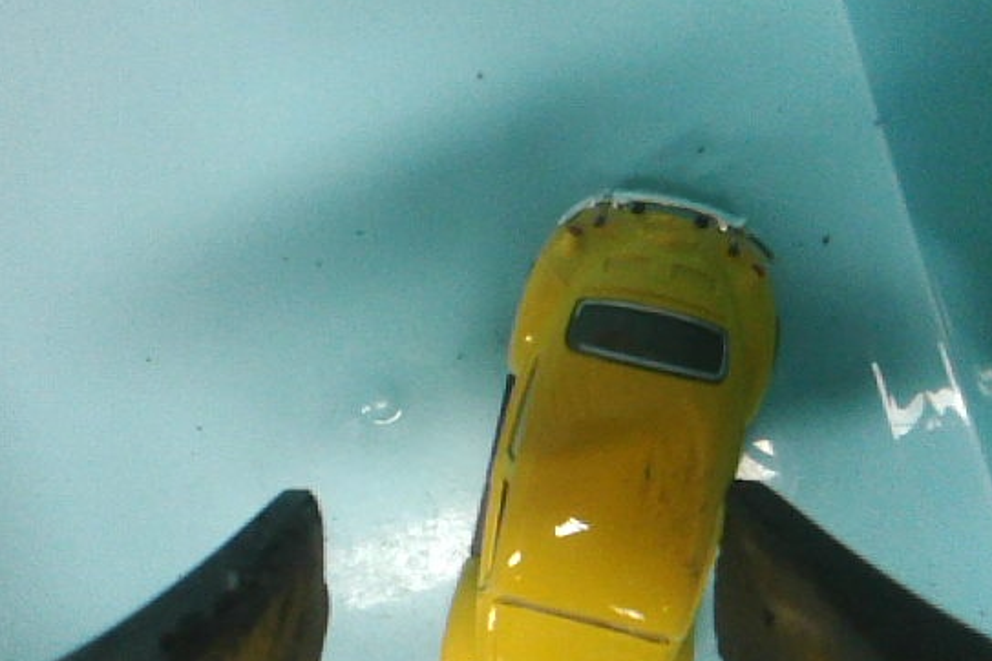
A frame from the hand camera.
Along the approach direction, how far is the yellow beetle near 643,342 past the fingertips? 1.2 inches
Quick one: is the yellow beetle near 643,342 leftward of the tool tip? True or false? false
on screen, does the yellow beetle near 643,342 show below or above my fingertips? above
